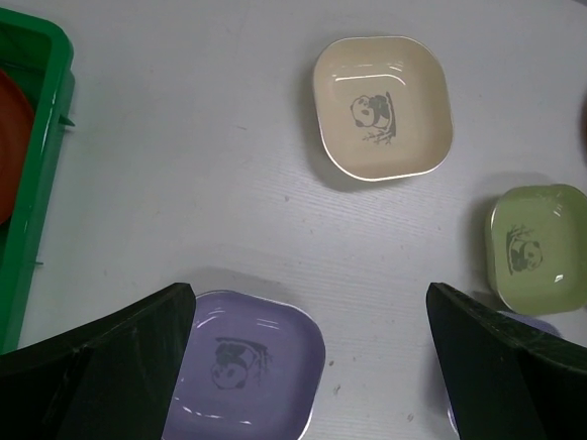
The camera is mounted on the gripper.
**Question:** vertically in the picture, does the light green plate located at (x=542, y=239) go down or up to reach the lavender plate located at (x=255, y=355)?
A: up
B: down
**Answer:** B

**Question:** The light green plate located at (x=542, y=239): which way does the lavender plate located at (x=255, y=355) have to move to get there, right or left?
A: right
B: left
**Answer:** A

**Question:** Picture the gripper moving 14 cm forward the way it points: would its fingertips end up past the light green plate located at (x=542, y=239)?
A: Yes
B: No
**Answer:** B

